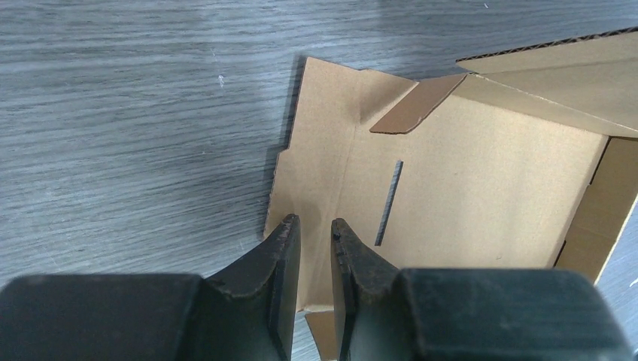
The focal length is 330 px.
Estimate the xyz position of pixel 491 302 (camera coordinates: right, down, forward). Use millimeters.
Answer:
(17, 12, 32)

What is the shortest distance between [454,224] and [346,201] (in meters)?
0.082

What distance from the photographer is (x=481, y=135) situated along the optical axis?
188 millimetres

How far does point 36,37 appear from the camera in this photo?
9.8 cm

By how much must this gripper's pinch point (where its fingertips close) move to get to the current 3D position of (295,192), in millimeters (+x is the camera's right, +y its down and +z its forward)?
(-8, -13, 1)

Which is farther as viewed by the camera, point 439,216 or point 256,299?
point 439,216

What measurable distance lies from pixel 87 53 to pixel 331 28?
88 millimetres

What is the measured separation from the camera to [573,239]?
0.258 meters

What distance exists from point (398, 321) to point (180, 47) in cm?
11.5

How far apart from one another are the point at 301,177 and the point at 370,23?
0.074m

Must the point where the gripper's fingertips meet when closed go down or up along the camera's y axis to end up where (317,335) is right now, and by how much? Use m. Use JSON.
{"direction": "down", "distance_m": 0.061}

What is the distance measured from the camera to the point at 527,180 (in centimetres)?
21.8

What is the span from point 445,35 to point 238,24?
0.100 m

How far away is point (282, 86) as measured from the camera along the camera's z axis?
133 mm

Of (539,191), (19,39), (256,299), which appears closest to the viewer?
(256,299)

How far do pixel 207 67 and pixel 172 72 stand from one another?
0.040ft

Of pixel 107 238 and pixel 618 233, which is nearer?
pixel 107 238

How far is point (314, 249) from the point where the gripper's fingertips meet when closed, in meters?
0.022

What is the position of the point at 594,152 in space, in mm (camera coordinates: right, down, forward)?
(207, -23, 241)

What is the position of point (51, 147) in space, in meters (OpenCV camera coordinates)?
(-0.090, -0.012, 0.108)

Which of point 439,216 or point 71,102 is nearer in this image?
point 71,102

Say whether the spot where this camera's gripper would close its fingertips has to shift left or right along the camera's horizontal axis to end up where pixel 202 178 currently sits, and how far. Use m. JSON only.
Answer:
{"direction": "left", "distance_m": 0.045}

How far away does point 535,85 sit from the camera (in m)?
0.141

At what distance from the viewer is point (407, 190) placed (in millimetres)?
177

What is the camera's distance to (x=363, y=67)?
14.5 centimetres

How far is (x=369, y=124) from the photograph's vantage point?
0.155 metres

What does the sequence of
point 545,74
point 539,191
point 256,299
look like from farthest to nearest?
point 539,191
point 545,74
point 256,299
